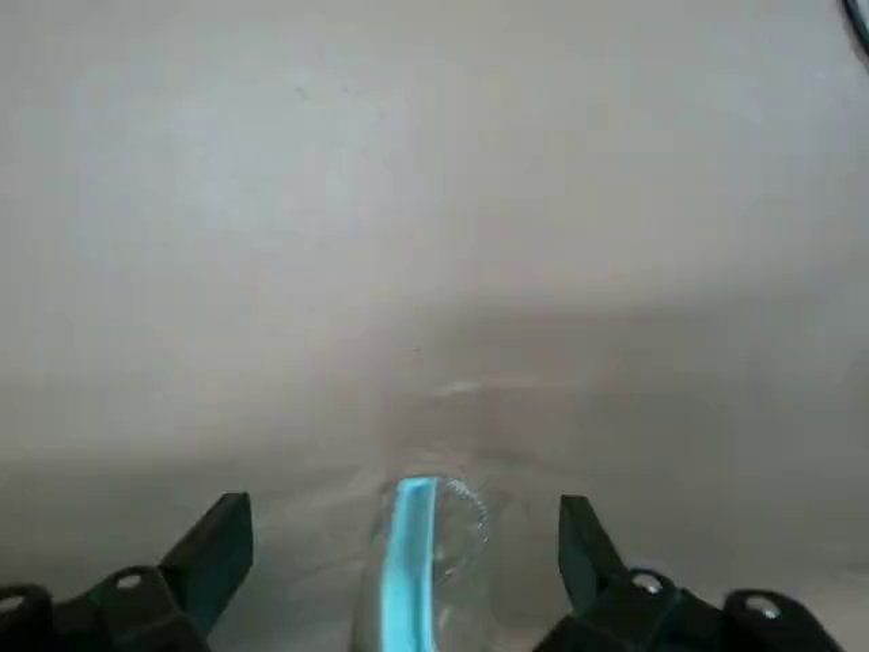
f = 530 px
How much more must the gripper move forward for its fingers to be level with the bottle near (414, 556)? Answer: 9.2 cm.
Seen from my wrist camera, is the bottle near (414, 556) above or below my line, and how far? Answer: Down by 7.0 cm.
